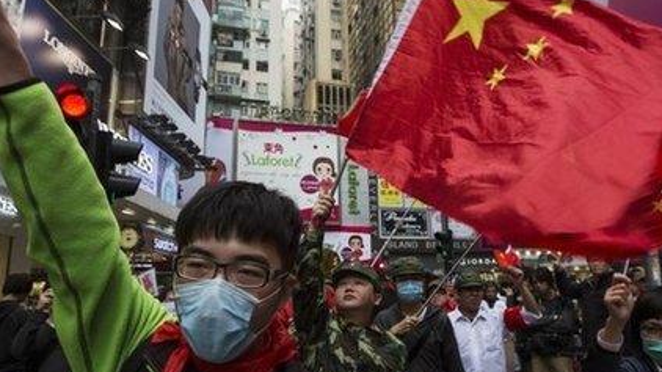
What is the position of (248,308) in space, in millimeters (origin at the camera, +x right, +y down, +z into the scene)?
(-202, 301, 1564)

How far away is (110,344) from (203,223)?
36cm

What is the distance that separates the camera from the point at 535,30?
14.1ft

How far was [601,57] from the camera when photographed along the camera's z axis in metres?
4.08

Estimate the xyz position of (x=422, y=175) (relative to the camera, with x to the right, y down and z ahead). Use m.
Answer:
(0.61, -0.07, 4.16)

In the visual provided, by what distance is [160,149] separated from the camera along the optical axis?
2204cm

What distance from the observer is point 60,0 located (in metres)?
16.5

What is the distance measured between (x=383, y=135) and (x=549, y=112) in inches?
43.4

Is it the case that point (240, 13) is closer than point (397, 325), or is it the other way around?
point (397, 325)

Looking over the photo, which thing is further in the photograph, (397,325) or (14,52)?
(397,325)

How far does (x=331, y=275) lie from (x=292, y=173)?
89.1 ft

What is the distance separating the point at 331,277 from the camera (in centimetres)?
445

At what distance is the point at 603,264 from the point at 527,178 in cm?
401

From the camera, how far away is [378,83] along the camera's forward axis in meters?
4.29

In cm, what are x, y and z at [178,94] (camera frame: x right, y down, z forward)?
(-590, -352, 2435)

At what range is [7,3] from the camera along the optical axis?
11416 mm

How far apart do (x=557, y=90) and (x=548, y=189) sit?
31.1 inches

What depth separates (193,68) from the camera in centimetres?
2709

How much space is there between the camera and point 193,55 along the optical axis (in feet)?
89.1

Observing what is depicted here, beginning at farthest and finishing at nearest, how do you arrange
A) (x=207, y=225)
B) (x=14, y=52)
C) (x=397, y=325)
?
(x=397, y=325), (x=207, y=225), (x=14, y=52)

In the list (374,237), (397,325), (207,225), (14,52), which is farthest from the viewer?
(374,237)

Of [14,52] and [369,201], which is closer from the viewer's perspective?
[14,52]

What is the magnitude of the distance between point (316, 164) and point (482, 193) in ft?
91.2
